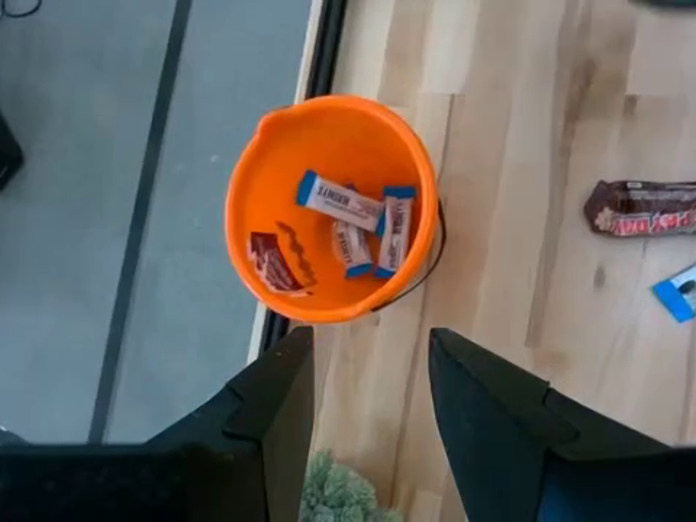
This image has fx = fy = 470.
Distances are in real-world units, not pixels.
Input: How far would I have to move to get from the spot at pixel <7, 135> to the spot at pixel <503, 103> in a straight line?
Output: It comes to 87.6 in.
Input: How far would I have to move to get from the spot at pixel <187, 341> to the spot at pixel <271, 277> in a straight line?
Output: It comes to 51.2 in.
Input: How far would I have to move to get from the spot at pixel <527, 163> to the spot at pixel <341, 137> in a straight line?
Output: It comes to 6.6 in.
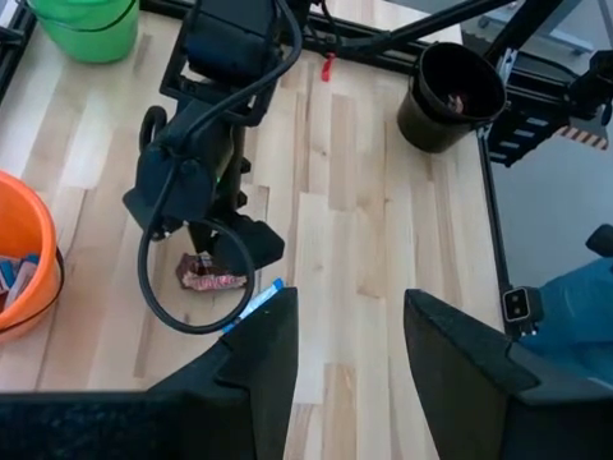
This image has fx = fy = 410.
Input: How far would I have to move to get from the spot at pixel <524, 22> to the spot at pixel <512, 311> in a straight line?
Output: It comes to 17.7 in.
Input: How far would I have to move to get from the spot at pixel <199, 309> to the spot at pixel <166, 38> in a straight line?
Output: It comes to 16.9 in.
Input: How far would I have to move to get from the spot at pixel <469, 37> to the spot at pixel <331, 26> in a straight line?
Output: It comes to 12.5 in.
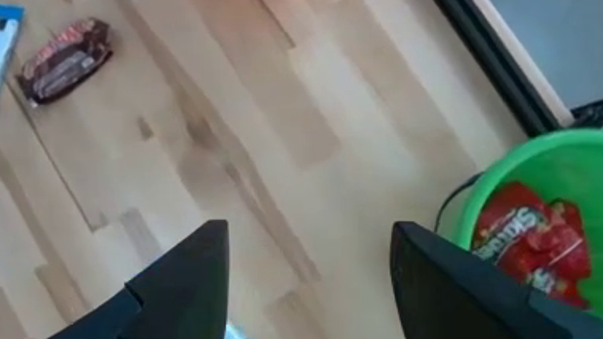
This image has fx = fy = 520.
Input: How far would I have to move to get from the spot at pixel <354, 319> to the spot at pixel <231, 309> in a straight line?
Output: It comes to 4.0 in.
Input: How far would I have to move to get from the spot at pixel <471, 331> to the spot at pixel <120, 241> in a straight line?
Output: It comes to 15.5 in.
Input: How far would I have to move to get from the spot at pixel <471, 298> to the spot at pixel <571, 183> in a straight line?
Output: It comes to 13.9 in.
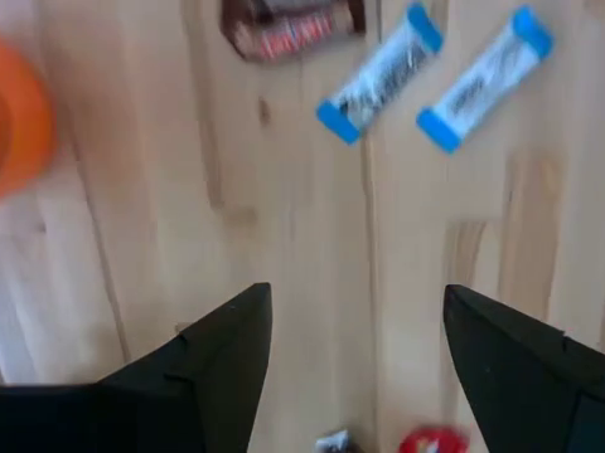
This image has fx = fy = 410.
Input: How far would I have to move to get from the spot at pixel <431, 170> to the spot at pixel <398, 403> in a straight line?
Output: It comes to 8.0 in.
Input: How far would I have to move to get from the spot at pixel <117, 18> to the spot at pixel <449, 209> in a straight line?
Output: It comes to 10.5 in.
Input: How far would I have to move to get from the spot at pixel <88, 205> to the spot at pixel <343, 79> in a straight line?
Output: It comes to 8.4 in.
